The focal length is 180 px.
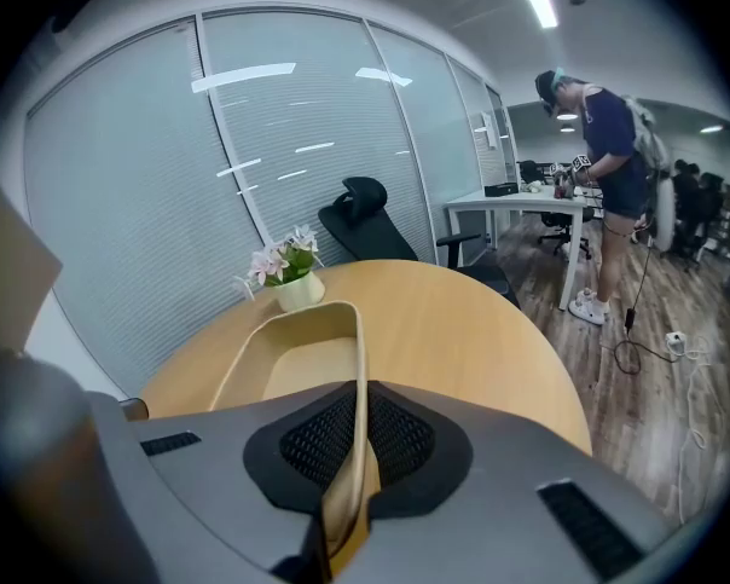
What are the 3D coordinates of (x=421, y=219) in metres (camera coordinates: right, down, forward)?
(0.388, -0.503, 1.181)

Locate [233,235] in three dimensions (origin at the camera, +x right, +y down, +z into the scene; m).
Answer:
(-0.540, -0.232, 0.641)

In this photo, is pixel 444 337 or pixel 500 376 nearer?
pixel 500 376

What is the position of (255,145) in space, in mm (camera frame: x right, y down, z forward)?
(-459, -606, 571)

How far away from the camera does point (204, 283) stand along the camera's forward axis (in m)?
0.61

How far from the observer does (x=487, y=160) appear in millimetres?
1587

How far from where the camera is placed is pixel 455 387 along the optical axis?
0.562 feet

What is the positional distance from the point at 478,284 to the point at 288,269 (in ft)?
1.33

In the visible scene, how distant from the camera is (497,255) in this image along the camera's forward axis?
1.76 metres

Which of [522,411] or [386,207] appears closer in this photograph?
[522,411]

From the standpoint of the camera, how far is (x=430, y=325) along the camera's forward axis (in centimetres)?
26.4

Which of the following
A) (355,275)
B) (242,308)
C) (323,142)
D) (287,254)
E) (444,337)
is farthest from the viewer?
(323,142)

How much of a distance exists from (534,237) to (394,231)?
90.21 inches

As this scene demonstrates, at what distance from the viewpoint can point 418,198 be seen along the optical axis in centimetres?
112.8

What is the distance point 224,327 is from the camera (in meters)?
0.52

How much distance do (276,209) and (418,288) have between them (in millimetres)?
689

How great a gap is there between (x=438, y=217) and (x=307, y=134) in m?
1.04

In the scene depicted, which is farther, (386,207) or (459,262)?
(459,262)

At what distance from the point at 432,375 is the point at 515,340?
11.7 cm

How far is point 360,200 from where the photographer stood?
632mm

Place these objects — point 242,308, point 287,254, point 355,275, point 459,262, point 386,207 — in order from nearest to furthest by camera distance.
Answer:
point 287,254, point 355,275, point 242,308, point 386,207, point 459,262

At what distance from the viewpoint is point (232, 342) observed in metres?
0.41

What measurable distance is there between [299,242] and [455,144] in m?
1.69
